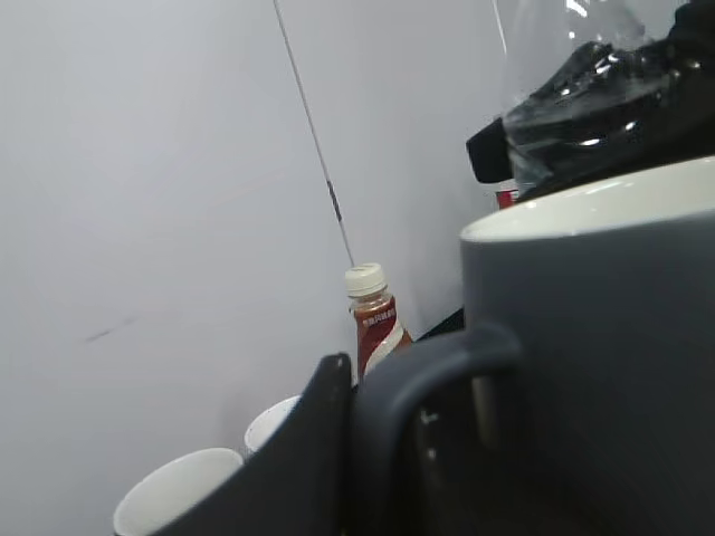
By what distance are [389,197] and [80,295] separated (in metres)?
0.375

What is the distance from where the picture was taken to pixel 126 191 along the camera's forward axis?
1.542 feet

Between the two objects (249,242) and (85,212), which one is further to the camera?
(249,242)

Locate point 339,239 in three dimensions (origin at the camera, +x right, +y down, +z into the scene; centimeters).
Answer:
(-2.1, -1.1, 62.9)

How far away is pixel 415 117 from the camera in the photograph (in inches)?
28.82

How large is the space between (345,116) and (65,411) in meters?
0.417

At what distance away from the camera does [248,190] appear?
0.551m

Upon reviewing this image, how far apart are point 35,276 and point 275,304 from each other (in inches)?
8.52

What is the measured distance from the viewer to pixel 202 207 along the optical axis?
515mm

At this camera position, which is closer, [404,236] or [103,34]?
[103,34]

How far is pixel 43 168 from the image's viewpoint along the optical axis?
43.0 cm

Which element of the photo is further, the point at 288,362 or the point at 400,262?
the point at 400,262

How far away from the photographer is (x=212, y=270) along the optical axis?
51.7 centimetres

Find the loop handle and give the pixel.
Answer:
(430, 385)

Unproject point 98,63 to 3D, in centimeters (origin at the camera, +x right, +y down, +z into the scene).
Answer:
(-21.6, -15.5, 46.4)

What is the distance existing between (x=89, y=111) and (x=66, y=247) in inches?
4.51

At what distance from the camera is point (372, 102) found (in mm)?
681

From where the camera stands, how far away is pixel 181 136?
0.508 m

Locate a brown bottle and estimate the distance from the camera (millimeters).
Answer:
(374,324), 430 millimeters
